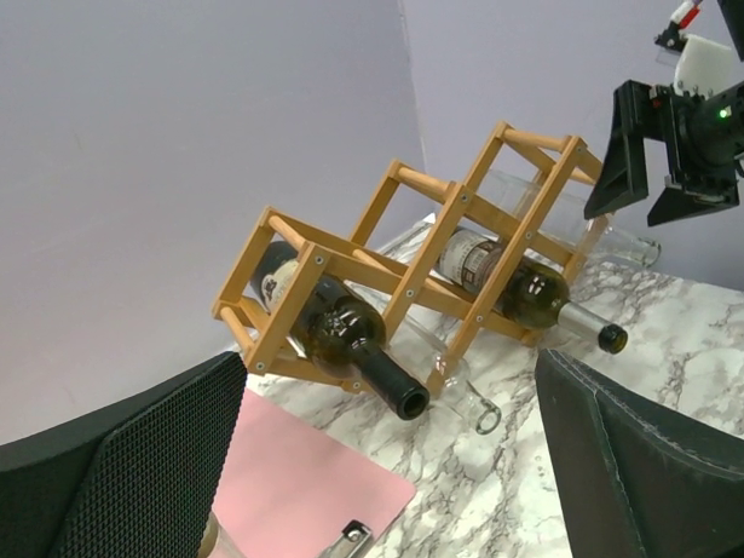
**Question:** What's the range from the camera to the bottle at 339,332 in centimetres?
**Answer:** Looks like 44.4 cm.

**Question:** Side of the bottle at 339,332 with respect to the end effector: left or right?
**Answer:** I'd say left.

**Question:** Is the rack at 339,257 right of the gripper or left of it?
**Answer:** Left, as far as I can tell.

